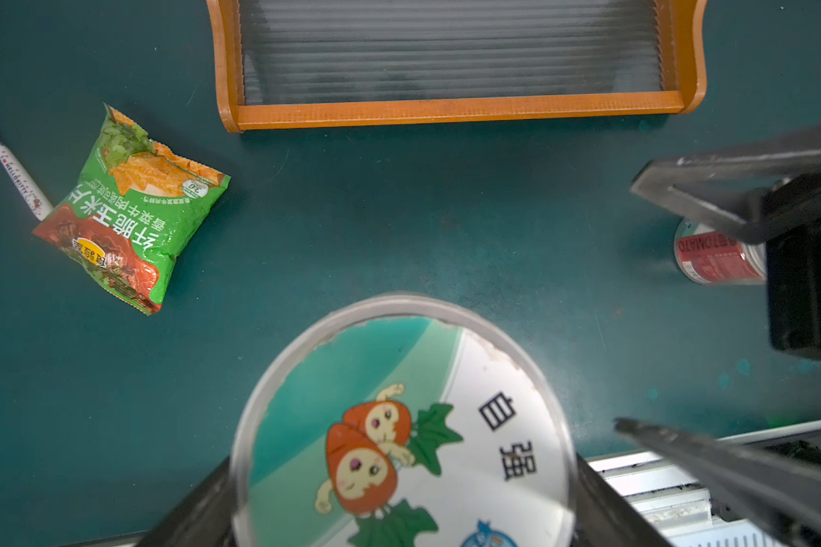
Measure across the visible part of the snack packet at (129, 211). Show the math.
True size ≈ 13.1 cm
Endpoints: (92, 277), (167, 147)
Apparent size = √((167 − 92)² + (277 − 147)²) = 150 px
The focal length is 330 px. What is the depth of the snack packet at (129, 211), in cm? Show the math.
Depth = focal length × true size / apparent size = 330 × 13.1 / 150 = 28.8 cm
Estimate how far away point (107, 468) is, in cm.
32.2
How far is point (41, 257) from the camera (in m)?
0.32
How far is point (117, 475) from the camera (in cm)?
32.3
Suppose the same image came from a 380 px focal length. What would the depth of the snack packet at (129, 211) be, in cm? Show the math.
Depth = focal length × true size / apparent size = 380 × 13.1 / 150 = 33.2 cm
